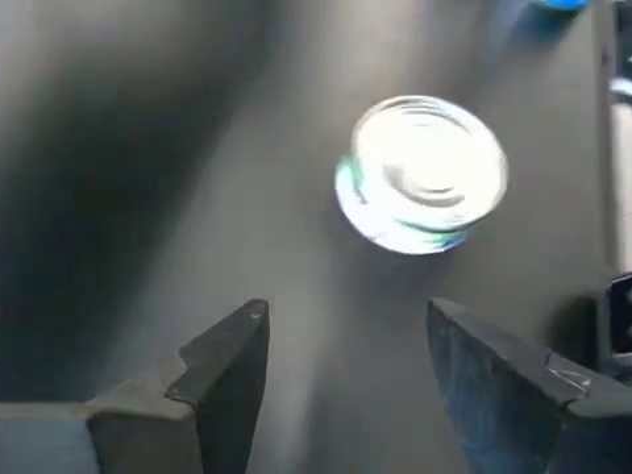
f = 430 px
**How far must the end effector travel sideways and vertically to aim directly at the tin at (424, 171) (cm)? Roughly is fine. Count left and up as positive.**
(-5, 2)

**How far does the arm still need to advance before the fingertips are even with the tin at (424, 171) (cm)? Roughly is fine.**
11

